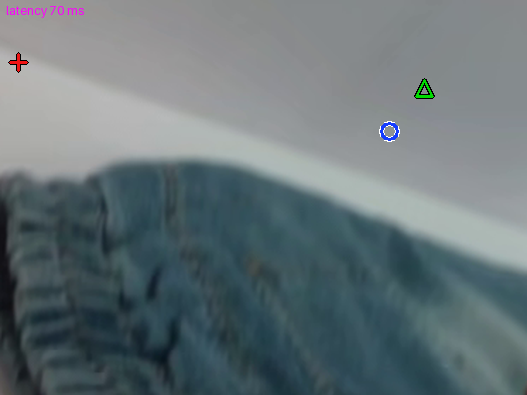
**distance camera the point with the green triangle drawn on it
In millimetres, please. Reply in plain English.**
Looking through the camera, the point with the green triangle drawn on it is about 559 millimetres away.

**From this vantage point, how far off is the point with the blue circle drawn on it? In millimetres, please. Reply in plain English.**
The camera sees the point with the blue circle drawn on it at a depth of 586 millimetres.

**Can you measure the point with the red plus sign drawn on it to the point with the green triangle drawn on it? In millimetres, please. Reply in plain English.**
distance from the point with the red plus sign drawn on it to the point with the green triangle drawn on it is roughly 253 millimetres

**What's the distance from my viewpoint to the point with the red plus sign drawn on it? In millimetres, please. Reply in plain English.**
The point with the red plus sign drawn on it lies at roughly 456 millimetres from the camera.

